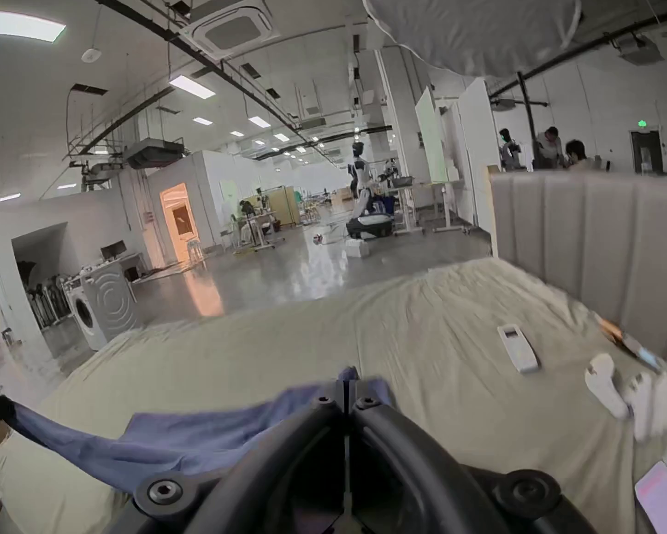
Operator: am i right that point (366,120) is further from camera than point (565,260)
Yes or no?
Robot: Yes
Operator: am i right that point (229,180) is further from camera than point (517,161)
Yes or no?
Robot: Yes
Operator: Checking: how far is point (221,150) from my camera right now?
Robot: 6.87 m
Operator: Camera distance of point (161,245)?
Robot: 6.66 m
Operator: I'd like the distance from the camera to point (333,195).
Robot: 6.78 m
